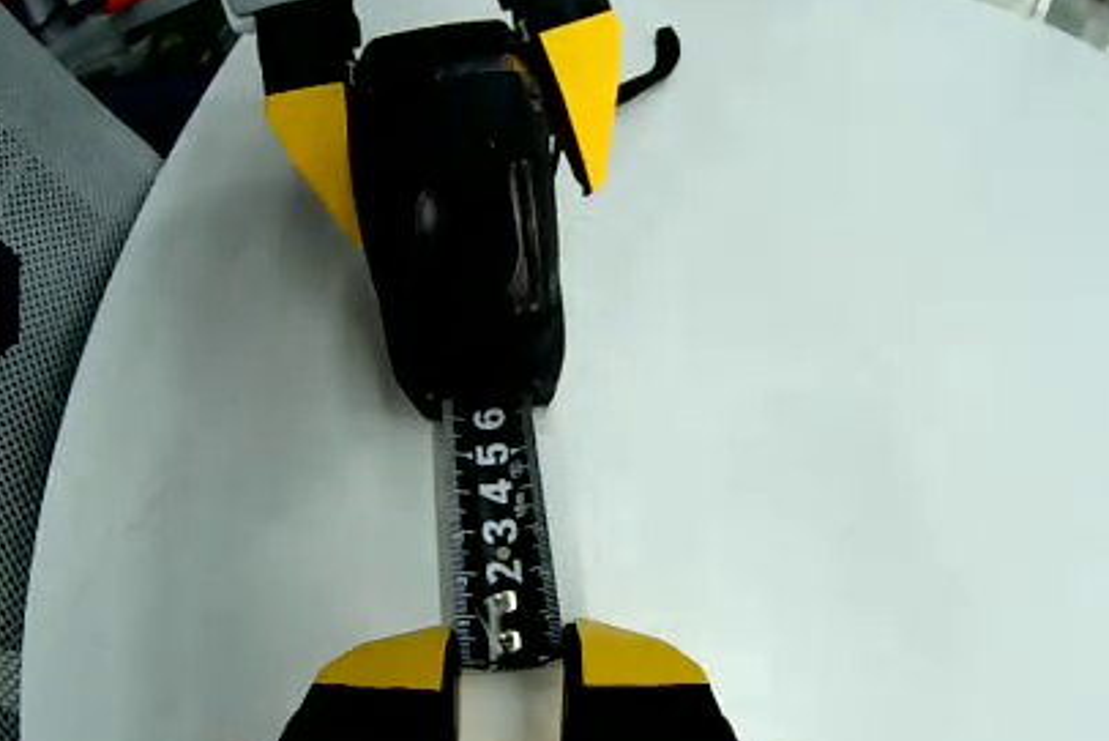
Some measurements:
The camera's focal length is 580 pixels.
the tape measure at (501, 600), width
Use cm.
2.3

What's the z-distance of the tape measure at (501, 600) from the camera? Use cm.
11.4

